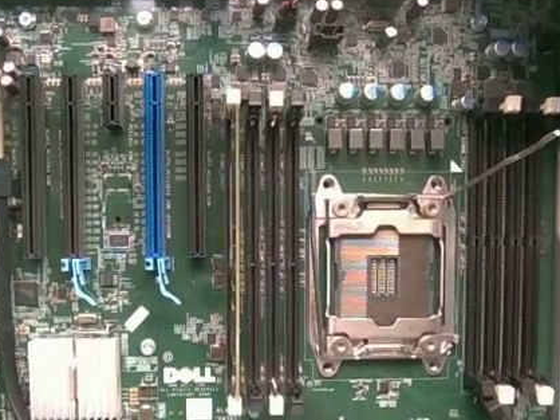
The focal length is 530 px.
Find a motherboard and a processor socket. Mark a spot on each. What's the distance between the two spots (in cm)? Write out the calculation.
Motherboard: at (252, 243), depth ≈ 27.1 cm
Processor socket: at (383, 250), depth ≈ 27.2 cm
Gap across the image ≈ 6.8 cm
Depth gap = 27.2 - 27.1 = 0.1 cm
Straight-line distance = √(gap across the image² + depth gap²) = √(6.8² + 0.1²) = 6.8 cm
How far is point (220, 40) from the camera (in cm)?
26.8
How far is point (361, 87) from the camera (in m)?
0.271
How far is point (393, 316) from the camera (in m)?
0.273
